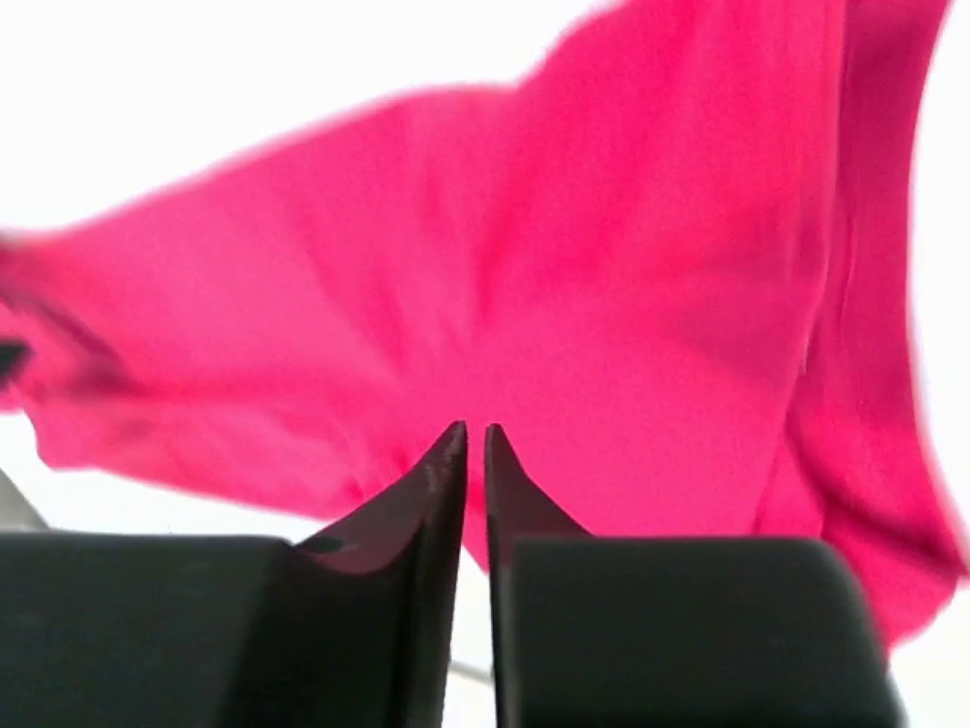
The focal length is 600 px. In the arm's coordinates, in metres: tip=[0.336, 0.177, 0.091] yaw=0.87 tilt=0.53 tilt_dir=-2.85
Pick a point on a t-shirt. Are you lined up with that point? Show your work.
T-shirt: at (637, 273)
Spot straight below the gripper: (579, 307)
Offset right in the picture ≈ 0.018 m
Offset up in the picture ≈ 0.017 m
Picture right, in the arm's axes = (cos(yaw), sin(yaw)) = (cos(0.87), sin(0.87)) = (0.645, 0.764)
Picture up, in the arm's axes = (-sin(yaw), cos(yaw)) = (-0.764, 0.645)
Move = offset right * picture right + offset up * picture up = 0.018 * (0.645, 0.764) + 0.017 * (-0.764, 0.645) = (-0.001, 0.025) m
Target = tip + move = (0.336, 0.177) + (-0.001, 0.025) = (0.335, 0.202) m
Length of the move = sqrt((-0.001)^2 + 0.025^2) = 0.025 m
Lined up (within 0.02 m)? 0.025 >= 0.02, so no
